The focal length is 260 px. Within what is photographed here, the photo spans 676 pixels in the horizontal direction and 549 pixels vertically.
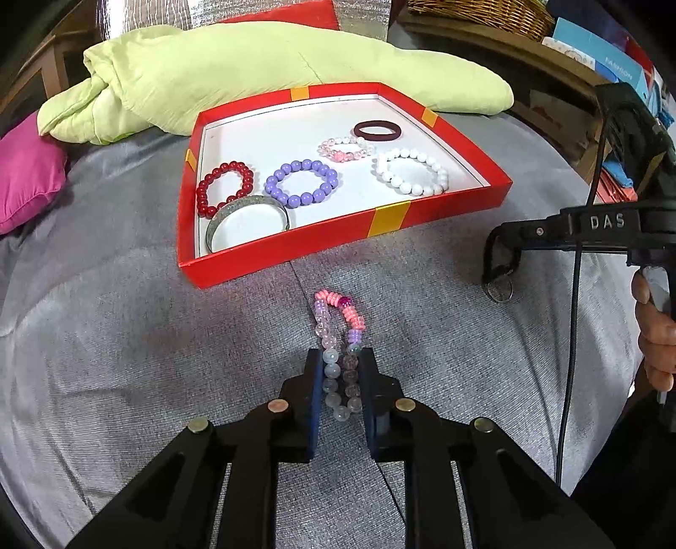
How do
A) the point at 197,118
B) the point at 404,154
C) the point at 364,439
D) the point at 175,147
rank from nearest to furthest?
1. the point at 364,439
2. the point at 404,154
3. the point at 197,118
4. the point at 175,147

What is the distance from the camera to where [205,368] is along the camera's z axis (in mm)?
124

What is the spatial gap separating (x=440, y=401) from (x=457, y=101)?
0.466 m

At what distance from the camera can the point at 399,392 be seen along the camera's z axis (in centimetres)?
8.6

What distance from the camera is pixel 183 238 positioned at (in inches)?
5.87

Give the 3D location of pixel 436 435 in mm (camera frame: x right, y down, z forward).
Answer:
(28, 41, 62)

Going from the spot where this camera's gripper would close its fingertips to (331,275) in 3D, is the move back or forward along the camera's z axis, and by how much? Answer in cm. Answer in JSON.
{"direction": "forward", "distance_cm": 2.8}

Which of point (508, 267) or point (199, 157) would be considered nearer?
point (508, 267)

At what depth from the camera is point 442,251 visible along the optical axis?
170 millimetres

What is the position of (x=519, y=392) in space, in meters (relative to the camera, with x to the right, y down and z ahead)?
(0.109, 0.061, 0.118)

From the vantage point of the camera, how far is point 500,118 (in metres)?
0.385

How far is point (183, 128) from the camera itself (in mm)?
258

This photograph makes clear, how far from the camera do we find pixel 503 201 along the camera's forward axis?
8.25 inches

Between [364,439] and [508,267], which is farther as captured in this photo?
[508,267]

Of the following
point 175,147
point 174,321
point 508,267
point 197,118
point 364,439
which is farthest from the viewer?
point 175,147

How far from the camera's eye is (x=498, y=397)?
0.388 feet

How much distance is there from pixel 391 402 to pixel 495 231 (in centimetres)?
16.3

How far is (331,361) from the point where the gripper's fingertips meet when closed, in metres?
0.006

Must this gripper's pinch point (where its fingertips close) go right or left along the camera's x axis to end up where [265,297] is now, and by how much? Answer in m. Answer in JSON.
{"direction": "left", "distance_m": 0.043}

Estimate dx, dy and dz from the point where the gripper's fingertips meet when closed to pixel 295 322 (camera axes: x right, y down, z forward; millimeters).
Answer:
(-23, -17, 11)

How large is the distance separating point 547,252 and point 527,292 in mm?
66

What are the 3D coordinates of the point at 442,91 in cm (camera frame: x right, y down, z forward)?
(17.4, -33.0, 31.0)

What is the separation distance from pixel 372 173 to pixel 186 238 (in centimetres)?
15.8

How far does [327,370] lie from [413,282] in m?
0.076

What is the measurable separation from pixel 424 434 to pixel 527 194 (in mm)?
297

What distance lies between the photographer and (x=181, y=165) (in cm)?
23.5
